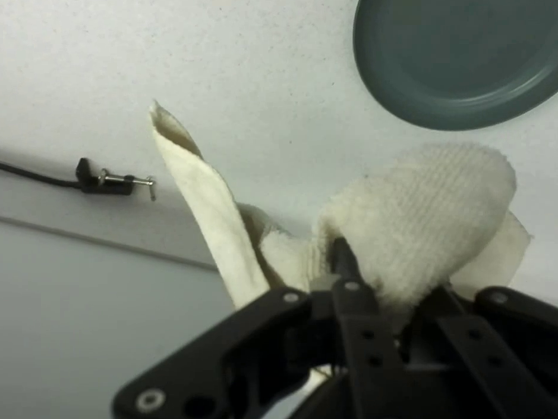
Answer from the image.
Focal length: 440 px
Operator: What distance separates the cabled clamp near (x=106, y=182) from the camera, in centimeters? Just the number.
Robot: 71.6
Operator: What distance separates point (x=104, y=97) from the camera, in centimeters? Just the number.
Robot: 61.6
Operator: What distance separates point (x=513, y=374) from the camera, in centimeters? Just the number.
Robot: 8.4
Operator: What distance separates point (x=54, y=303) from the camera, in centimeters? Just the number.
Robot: 61.9
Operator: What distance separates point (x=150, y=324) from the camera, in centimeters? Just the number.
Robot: 62.8
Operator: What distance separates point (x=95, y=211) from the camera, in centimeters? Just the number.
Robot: 72.0
